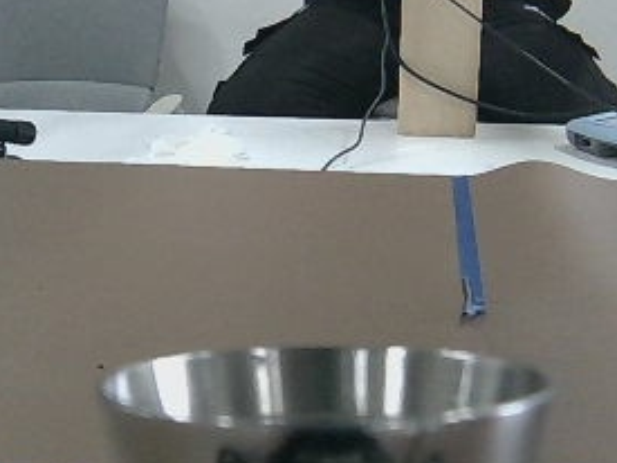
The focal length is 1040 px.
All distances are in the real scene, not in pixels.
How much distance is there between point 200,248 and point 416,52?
77.5cm

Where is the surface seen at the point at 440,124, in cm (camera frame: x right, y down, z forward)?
(16.0, -13.0, 128.1)

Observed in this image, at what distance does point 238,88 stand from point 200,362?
1.27 metres

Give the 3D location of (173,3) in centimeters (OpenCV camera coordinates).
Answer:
(-32.8, -55.5, 250.8)

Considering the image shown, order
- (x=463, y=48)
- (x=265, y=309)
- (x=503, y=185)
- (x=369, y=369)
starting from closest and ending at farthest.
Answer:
1. (x=369, y=369)
2. (x=265, y=309)
3. (x=503, y=185)
4. (x=463, y=48)

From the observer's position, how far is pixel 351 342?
16.94 inches

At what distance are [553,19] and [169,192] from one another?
119.1 centimetres

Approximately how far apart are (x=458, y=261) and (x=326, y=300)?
0.08 meters

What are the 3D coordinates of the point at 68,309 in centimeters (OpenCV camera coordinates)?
(-10.7, 3.5, 45.9)

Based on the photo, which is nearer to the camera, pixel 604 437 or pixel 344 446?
pixel 344 446

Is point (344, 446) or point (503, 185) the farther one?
point (503, 185)

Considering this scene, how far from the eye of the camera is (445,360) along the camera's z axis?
0.24 m

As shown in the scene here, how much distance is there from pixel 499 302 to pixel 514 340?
0.04 metres

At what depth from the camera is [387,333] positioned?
1.449 ft

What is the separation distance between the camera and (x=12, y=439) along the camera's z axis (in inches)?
13.74

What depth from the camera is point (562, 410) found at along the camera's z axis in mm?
379

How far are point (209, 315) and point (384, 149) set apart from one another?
2.582 ft

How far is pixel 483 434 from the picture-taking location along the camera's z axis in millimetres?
178

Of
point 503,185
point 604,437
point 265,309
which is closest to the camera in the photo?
point 604,437

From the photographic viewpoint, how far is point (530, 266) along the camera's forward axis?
524 millimetres

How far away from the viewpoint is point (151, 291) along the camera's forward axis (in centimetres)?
48.2

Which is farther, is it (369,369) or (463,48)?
(463,48)

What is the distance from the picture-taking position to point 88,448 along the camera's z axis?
344mm
